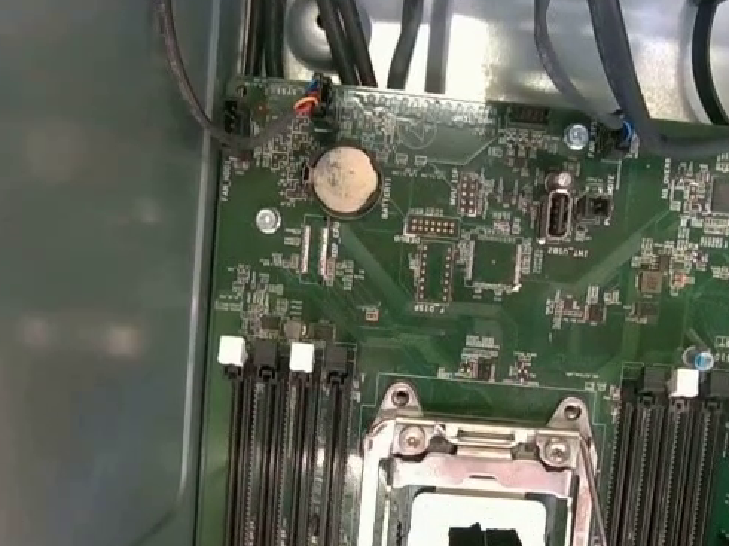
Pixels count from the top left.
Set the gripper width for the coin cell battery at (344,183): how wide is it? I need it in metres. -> Best guess: 0.021 m.
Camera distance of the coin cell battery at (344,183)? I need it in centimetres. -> The depth is 18.2 cm.
